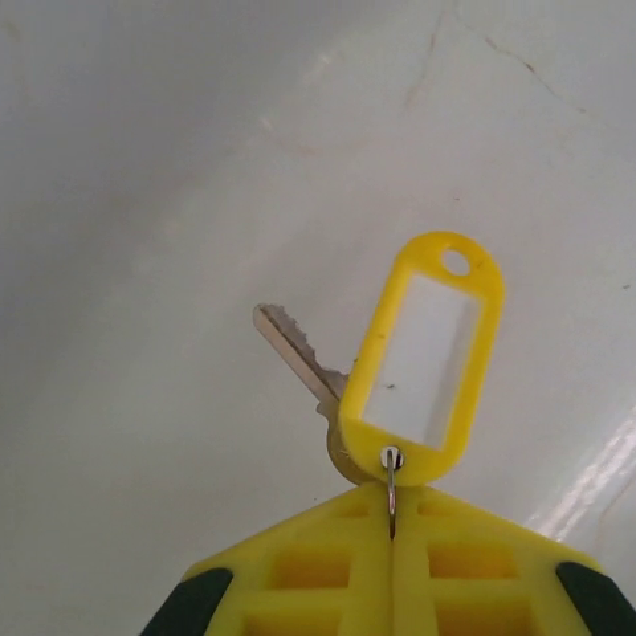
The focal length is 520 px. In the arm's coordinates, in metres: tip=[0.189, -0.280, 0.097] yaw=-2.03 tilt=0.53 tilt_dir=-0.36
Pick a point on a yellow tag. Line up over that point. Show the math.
Yellow tag: pixel (423, 358)
Spot straight below the gripper: (409, 440)
Error right in the picture ≈ 0.007 m
Error up in the picture ≈ 0.027 m
Picture right, in the arm's axes = (cos(yaw), sin(yaw)) = (cos(-2.03), sin(-2.03)) = (-0.443, -0.896)
Picture up, in the arm's axes = (-sin(yaw), cos(yaw)) = (0.896, -0.443)
Move = error right × picture right + error up × picture up = 0.007 × (-0.443, -0.896) + 0.027 × (0.896, -0.443) = (0.021, -0.018) m
Target = tip + move = (0.189, -0.280) + (0.021, -0.018) = (0.210, -0.298) m
Distance to move = √(0.021² + (-0.018)²) = 0.028 m
Already lined up (within 0.02 m)? 0.028 ≥ 0.02, so no
